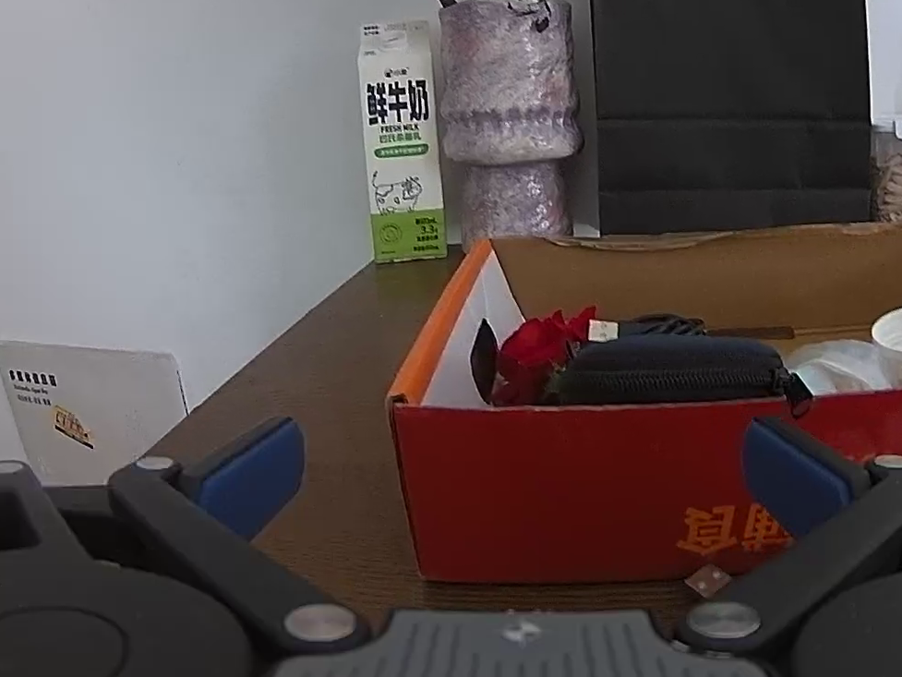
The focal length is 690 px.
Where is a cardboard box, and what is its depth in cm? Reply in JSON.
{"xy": [619, 489], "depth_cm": 19.5}
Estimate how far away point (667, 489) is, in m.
0.19
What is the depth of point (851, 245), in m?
0.40
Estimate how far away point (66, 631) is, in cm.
4.8
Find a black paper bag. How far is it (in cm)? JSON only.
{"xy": [727, 18], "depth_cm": 57.0}
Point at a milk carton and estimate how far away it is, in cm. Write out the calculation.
Pixel: (399, 106)
Edges: (365, 144), (436, 138)
Apparent span = sqrt((436 - 365)^2 + (144 - 138)^2) = 71 px
Physical span ≈ 6.9 cm
Distance = focal length * physical span / apparent span = 690 * 6.9 / 71 = 67.1 cm
